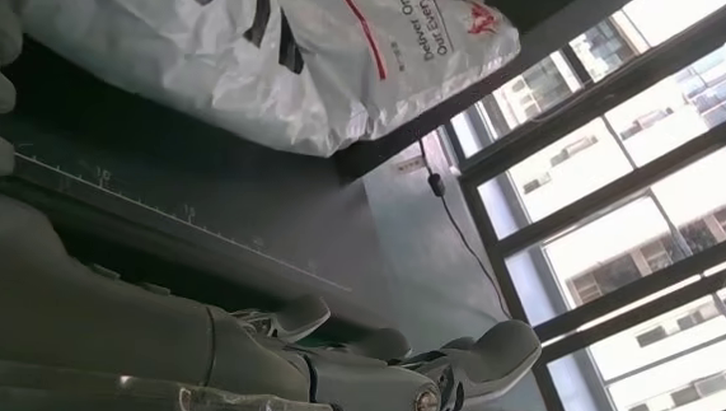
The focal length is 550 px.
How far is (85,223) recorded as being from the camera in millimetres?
228

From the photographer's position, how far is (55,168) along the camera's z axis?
226 millimetres

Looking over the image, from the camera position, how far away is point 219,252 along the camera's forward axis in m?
0.279

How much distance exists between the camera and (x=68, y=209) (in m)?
0.223

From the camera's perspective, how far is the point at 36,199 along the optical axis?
0.214m

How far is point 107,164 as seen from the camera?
0.249 meters
